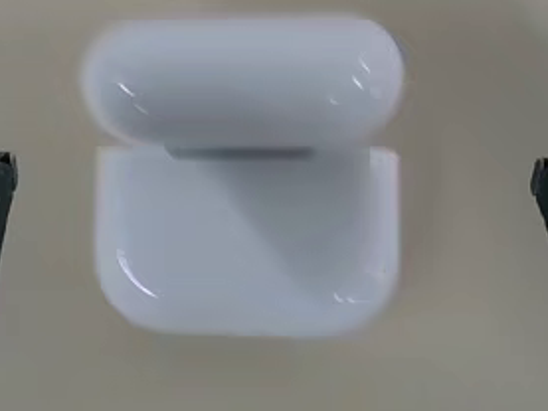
how far is the point at 295,275 from the point at 517,26 in real life
(Unit: inches) Use a full sentence. The distance of the point at 517,26 from the point at 295,275 is about 2.3 inches.
camera to the point at 147,163 distance pls
(Unit: inches) Use a full sentence. Measured from the camera, the point at 147,163 is 4.9 inches away.
In this image, which is closer: the point at 517,26 or the point at 335,70? Use a full sentence. Of the point at 335,70 and the point at 517,26, the one nearer the lens is the point at 335,70.
What's the length of the vector from the point at 309,184 to the point at 335,70 (inches)? Use a full sentence. The point at 309,184 and the point at 335,70 sit about 1.0 inches from each other.
How far is the point at 309,184 from where the picture was taken (inches)? Use a full sentence. The point at 309,184 appears at a camera distance of 4.7 inches.
